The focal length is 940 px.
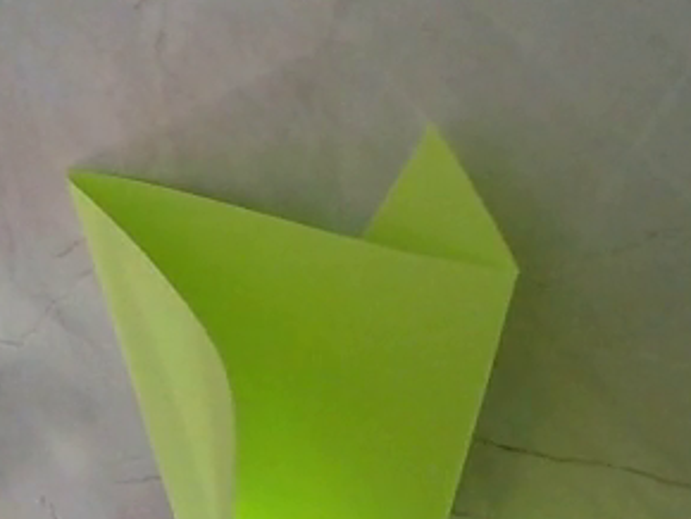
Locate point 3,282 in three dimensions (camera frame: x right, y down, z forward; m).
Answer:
(-0.062, 0.004, 0.164)

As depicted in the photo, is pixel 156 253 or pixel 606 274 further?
pixel 156 253

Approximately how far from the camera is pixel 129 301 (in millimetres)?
128

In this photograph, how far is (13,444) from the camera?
0.20 meters

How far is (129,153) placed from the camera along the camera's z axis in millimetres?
119

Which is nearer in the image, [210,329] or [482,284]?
[482,284]

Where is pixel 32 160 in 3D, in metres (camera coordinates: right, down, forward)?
(-0.047, -0.015, 0.137)

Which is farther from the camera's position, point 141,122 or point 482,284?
point 141,122

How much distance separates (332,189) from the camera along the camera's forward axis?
9.7 cm

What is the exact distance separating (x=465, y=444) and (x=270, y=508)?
0.03 meters

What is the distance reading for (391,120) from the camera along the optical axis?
88 mm

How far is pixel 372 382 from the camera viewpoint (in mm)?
103

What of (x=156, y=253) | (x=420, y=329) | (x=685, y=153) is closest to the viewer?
(x=685, y=153)

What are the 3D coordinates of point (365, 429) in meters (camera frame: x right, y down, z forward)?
(0.002, 0.019, 0.107)

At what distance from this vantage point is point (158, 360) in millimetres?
129

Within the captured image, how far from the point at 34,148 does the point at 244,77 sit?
0.05 meters

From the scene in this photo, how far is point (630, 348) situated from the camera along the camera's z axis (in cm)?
8.2

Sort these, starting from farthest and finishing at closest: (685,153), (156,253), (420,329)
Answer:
1. (156,253)
2. (420,329)
3. (685,153)

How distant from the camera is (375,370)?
0.10 m

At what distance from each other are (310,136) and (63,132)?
0.157ft

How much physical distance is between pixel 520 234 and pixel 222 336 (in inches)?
1.70

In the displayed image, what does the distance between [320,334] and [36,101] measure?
0.06 meters

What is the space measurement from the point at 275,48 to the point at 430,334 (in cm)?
3.2
